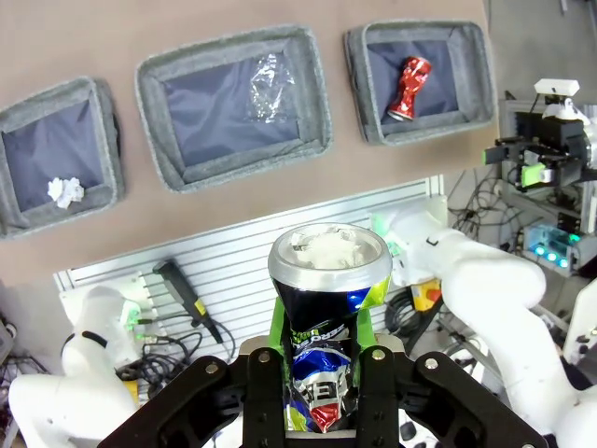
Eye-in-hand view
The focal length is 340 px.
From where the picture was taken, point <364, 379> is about 96 mm away.
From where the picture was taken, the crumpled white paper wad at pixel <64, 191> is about 493 mm away.
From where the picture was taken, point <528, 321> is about 438 mm away.
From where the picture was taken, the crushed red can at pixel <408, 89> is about 566 mm away.
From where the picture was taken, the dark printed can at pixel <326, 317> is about 122 mm away.
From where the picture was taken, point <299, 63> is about 541 mm away.
